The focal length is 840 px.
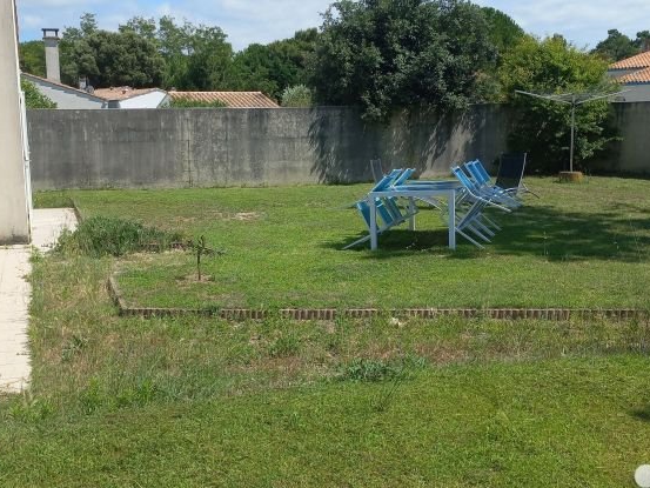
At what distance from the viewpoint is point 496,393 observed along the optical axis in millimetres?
4385

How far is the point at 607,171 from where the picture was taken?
19.5 metres

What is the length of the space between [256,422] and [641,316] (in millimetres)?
3451

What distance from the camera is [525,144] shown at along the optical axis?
1979 cm

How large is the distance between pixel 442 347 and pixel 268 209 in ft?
28.0

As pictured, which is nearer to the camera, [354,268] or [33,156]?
[354,268]

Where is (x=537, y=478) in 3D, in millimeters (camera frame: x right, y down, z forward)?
(853, 941, 3430)

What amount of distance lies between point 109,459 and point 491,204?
26.8ft

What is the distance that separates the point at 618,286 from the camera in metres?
7.45

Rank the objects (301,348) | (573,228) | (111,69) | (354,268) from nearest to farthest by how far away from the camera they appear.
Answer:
(301,348) < (354,268) < (573,228) < (111,69)

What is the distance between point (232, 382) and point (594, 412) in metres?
1.95

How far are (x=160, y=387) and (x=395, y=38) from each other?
1548 cm

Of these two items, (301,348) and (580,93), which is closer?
(301,348)

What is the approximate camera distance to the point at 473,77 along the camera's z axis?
19.9m

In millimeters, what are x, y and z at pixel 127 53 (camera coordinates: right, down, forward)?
(-13298, -12830, 55577)

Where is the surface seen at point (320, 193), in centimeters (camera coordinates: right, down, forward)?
(-10, -102, 1691)

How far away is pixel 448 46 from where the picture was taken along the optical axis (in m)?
19.3

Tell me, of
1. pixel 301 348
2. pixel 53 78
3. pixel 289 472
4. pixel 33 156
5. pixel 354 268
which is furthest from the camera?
pixel 53 78

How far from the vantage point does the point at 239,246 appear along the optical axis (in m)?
10.0

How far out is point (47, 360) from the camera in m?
5.44

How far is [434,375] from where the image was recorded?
185 inches

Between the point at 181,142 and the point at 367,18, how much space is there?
16.5 ft

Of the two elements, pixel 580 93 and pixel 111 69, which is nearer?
pixel 580 93
